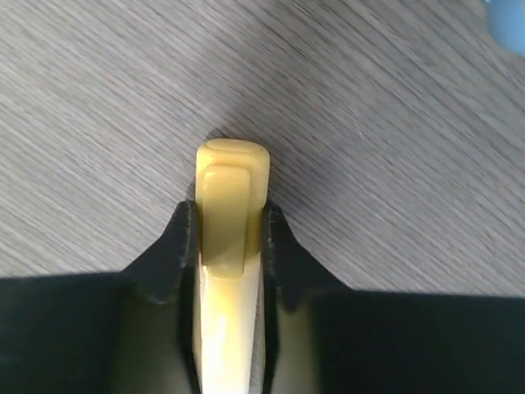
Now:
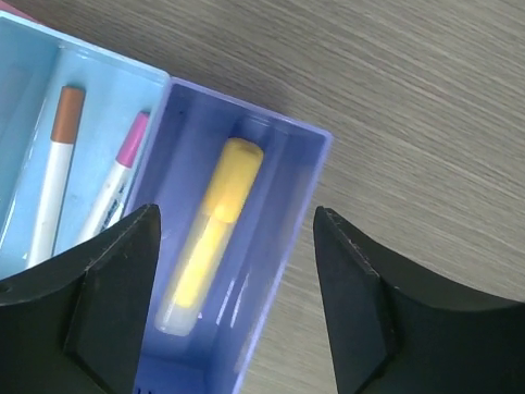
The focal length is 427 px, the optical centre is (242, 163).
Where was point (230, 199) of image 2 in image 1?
out of view
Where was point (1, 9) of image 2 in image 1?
out of view
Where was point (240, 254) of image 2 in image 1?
out of view
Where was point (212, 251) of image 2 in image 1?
out of view
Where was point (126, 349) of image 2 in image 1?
on the gripper
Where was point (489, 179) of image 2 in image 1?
out of view
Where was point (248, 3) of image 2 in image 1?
out of view
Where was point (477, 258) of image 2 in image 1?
out of view
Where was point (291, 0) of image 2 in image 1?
out of view
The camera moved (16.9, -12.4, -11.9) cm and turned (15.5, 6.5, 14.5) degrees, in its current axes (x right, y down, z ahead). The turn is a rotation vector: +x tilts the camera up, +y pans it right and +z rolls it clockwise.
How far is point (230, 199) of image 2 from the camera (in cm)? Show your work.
In image 1: out of view, so can't triangulate
Depth by eye ≈ 23.1 cm
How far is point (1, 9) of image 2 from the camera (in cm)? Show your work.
In image 1: out of view, so can't triangulate
Depth by eye ≈ 17.2 cm
